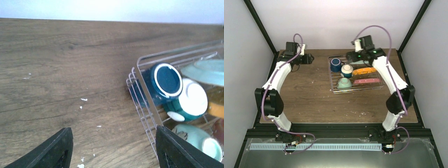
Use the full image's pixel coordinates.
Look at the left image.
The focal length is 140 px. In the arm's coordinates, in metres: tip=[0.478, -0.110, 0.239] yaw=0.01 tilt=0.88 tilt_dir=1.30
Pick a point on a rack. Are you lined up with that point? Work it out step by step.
Rack: at (143, 87)
Going straight down, the gripper lands at: (81, 140)
Error right in the image ~ 0.098 m
Error up in the image ~ 0.091 m
Image right, in the arm's axes = (cos(yaw), sin(yaw)) = (cos(0.01), sin(0.01)) = (1.000, 0.010)
Image up, in the arm's axes = (-sin(yaw), cos(yaw)) = (-0.010, 1.000)
Move = error right * image right + error up * image up = 0.098 * (1.000, 0.010) + 0.091 * (-0.010, 1.000) = (0.097, 0.092) m
New position = tip + move = (0.478, -0.110) + (0.097, 0.092) = (0.575, -0.018) m
Length of the move = sqrt(0.097**2 + 0.092**2) = 0.134 m
Lined up (within 0.02 m)? 0.134 >= 0.02, so no
